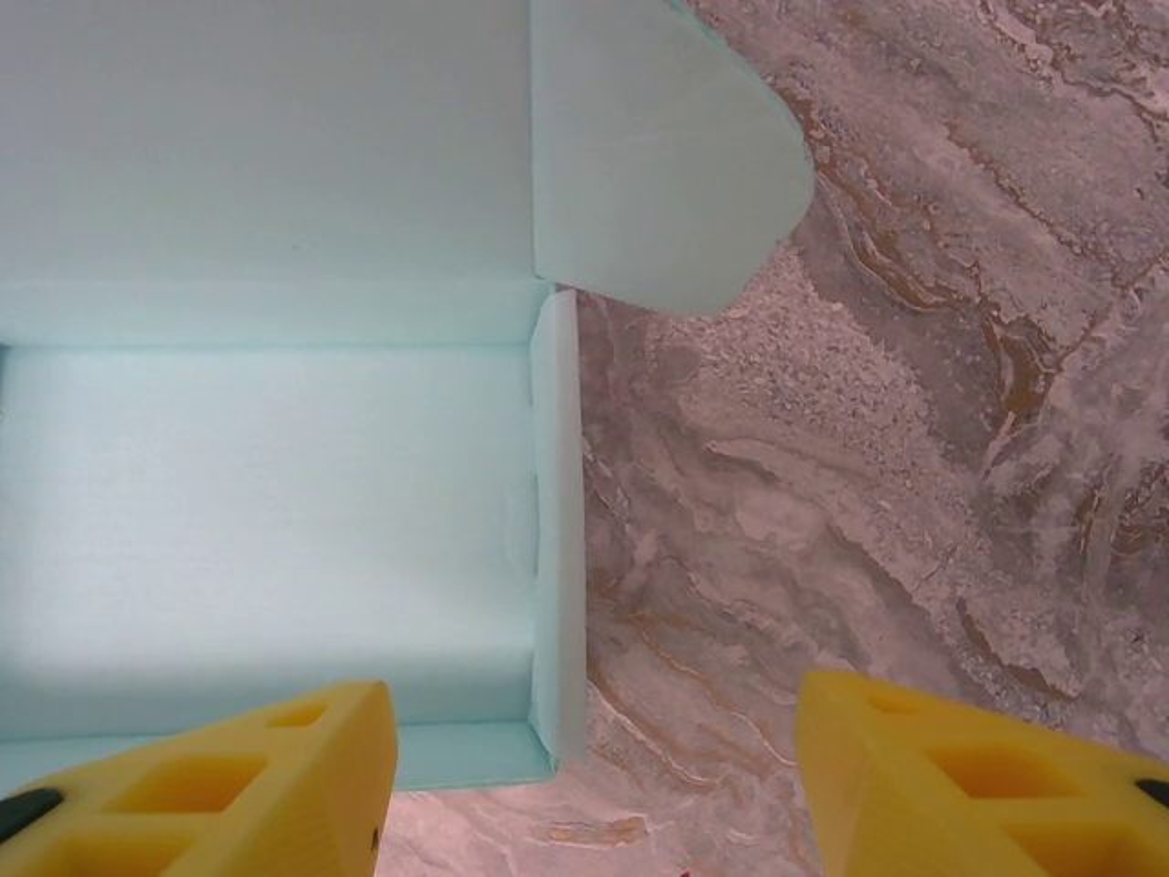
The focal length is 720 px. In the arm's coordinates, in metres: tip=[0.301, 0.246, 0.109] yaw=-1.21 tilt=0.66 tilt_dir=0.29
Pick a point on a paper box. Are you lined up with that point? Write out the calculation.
Paper box: pixel (212, 346)
Spot straight below the gripper: (573, 655)
Gap right in the image: about -0.097 m
Gap up in the image: about 0.081 m
Image right, in the arm's axes = (cos(yaw), sin(yaw)) = (cos(-1.21), sin(-1.21)) = (0.353, -0.936)
Image up, in the arm's axes = (-sin(yaw), cos(yaw)) = (0.936, 0.353)
Move = gap right * image right + gap up * image up = -0.097 * (0.353, -0.936) + 0.081 * (0.936, 0.353) = (0.042, 0.119) m
New position = tip + move = (0.301, 0.246) + (0.042, 0.119) = (0.343, 0.365) m
Length of the move = sqrt(0.042^2 + 0.119^2) = 0.126 m
Lined up (within 0.02 m)? 0.126 >= 0.02, so no
